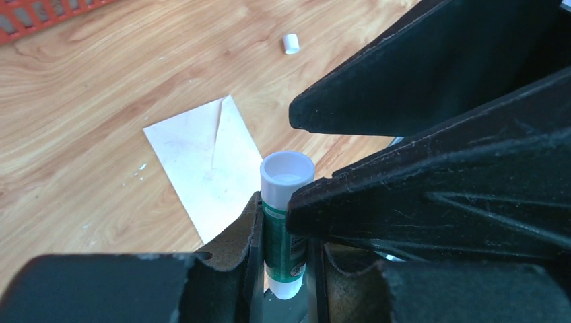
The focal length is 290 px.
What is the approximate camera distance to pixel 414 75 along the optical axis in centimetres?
9.7

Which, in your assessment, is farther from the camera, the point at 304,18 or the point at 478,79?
the point at 304,18

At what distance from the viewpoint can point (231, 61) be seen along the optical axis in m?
0.377

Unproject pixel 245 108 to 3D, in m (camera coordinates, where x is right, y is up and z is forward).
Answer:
(-0.059, 0.073, 0.379)

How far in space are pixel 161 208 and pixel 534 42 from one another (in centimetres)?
33.3

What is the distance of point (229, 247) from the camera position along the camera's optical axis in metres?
0.080

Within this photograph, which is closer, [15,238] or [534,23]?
[534,23]

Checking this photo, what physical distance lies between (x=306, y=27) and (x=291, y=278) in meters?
0.402

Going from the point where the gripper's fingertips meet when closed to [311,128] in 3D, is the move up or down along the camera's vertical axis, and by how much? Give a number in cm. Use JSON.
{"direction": "up", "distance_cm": 3.1}

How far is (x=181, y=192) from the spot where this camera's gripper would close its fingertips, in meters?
0.222

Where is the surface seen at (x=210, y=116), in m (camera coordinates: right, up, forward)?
(-0.098, 0.059, 0.356)

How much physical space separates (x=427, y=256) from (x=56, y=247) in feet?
1.104

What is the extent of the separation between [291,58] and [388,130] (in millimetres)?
336

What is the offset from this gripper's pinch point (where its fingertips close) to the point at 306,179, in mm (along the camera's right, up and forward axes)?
(7, 12, -51)

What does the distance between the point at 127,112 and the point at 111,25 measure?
0.097 m

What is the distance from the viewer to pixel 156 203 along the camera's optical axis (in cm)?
32.2

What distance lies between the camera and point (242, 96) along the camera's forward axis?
14.93 inches

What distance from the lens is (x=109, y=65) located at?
31.3 centimetres

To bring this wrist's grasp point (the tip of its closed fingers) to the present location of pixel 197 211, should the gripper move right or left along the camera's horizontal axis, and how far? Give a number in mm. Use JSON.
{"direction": "left", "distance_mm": 107}

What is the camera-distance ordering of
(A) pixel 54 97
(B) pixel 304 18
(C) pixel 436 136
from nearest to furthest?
(C) pixel 436 136, (A) pixel 54 97, (B) pixel 304 18

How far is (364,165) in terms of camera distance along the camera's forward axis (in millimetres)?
70

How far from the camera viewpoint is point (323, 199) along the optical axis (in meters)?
0.073

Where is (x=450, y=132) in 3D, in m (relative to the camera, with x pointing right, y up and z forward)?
(0.031, 0.006, 0.057)

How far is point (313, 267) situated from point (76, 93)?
325 millimetres

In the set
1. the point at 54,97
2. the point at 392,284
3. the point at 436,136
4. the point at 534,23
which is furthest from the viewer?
the point at 54,97

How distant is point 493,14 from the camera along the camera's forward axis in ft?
0.277

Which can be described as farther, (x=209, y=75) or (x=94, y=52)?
(x=209, y=75)
